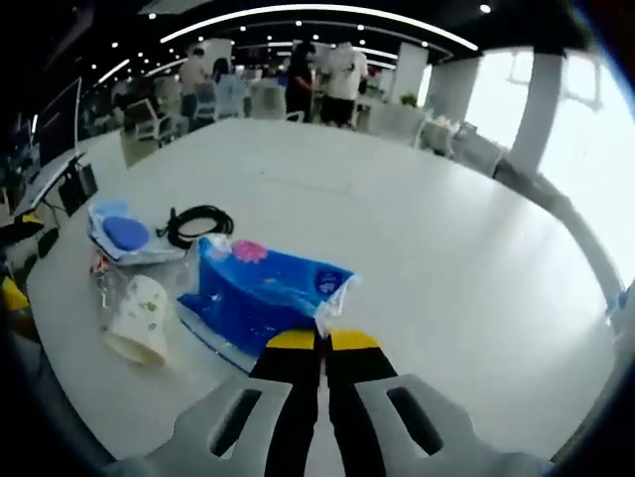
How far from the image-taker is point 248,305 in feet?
0.383

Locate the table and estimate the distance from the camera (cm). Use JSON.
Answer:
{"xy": [446, 258], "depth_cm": 31.8}

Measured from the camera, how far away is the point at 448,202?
0.484 metres

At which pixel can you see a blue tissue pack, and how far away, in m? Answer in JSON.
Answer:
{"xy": [263, 293], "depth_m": 0.116}

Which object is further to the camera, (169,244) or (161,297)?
(169,244)

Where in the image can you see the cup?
(140, 318)

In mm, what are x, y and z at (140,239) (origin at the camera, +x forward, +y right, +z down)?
(231, -274, 8)

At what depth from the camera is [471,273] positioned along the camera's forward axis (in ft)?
0.975

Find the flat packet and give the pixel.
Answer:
(124, 234)

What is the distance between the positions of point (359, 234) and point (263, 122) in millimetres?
819

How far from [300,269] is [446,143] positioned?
2.946m

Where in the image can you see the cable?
[197,224]

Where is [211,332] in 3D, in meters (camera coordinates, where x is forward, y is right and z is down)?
(0.126, -0.080, 0.071)

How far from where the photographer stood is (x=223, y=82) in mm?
1929

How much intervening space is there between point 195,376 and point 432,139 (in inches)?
124.89

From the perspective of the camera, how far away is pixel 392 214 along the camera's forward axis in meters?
0.397

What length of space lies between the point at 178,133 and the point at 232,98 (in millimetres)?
866

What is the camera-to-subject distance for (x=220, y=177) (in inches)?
16.97

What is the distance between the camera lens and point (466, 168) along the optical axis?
2.727ft

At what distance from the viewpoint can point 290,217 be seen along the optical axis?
35.0 centimetres

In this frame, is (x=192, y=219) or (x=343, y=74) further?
(x=343, y=74)

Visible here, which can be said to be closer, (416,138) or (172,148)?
(172,148)
